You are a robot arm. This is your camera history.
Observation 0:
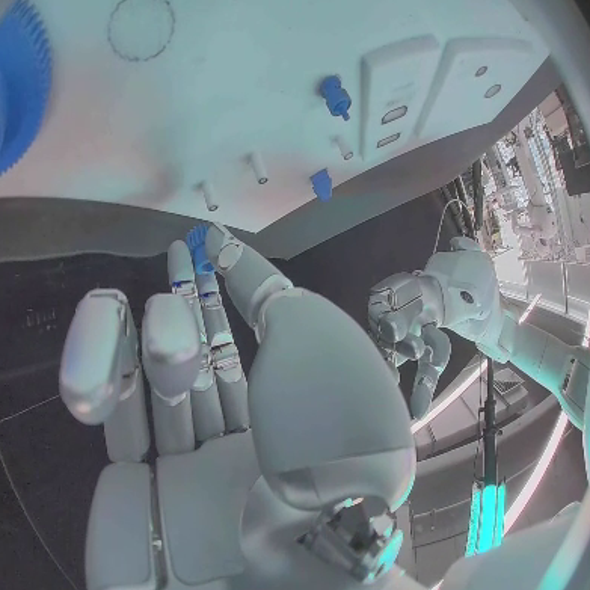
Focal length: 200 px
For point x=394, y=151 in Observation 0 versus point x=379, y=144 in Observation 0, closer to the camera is point x=379, y=144 in Observation 0.
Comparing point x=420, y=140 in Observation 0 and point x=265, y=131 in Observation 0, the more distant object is point x=420, y=140 in Observation 0.
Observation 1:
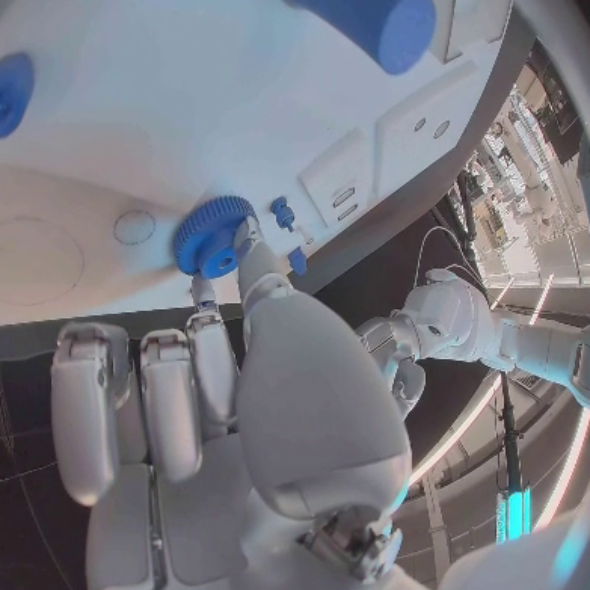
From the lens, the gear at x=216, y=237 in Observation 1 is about 114 mm away.
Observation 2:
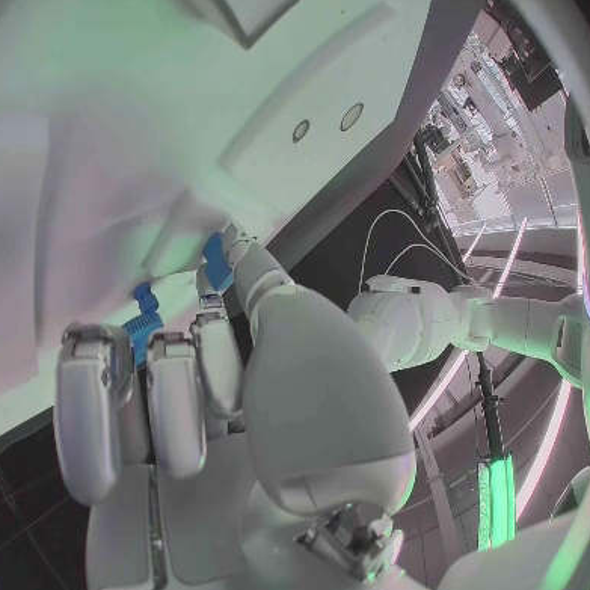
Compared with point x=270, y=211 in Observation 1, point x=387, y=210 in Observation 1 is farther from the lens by 168 mm.
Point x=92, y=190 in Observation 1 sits 52 mm from the camera.
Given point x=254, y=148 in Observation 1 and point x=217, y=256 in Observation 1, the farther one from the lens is point x=217, y=256 in Observation 1.
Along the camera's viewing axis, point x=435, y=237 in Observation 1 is 662 mm out.
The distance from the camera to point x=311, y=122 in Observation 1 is 100 mm.
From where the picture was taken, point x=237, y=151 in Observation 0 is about 125 mm away.
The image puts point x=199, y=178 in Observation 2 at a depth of 86 mm.
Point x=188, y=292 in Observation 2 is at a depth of 182 mm.
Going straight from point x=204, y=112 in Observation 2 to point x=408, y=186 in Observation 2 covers 760 mm.
